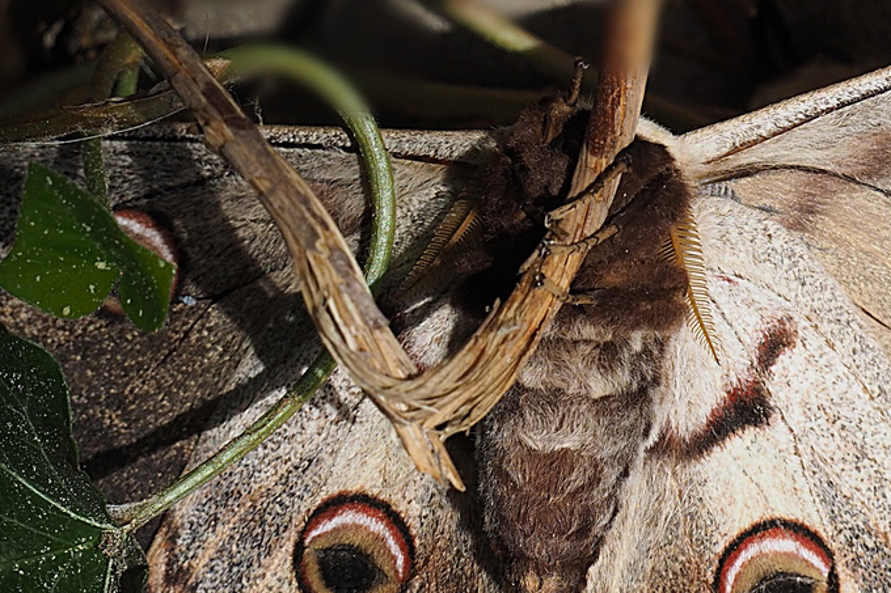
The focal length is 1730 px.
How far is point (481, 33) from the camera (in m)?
0.166
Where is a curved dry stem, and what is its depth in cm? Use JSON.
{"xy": [271, 173], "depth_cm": 12.4}
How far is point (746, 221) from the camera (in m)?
0.145
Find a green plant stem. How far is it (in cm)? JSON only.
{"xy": [368, 265], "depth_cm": 13.7}
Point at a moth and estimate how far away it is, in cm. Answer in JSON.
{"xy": [714, 427], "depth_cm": 14.9}
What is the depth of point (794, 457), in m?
0.148
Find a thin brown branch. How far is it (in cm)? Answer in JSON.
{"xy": [220, 135], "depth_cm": 12.5}
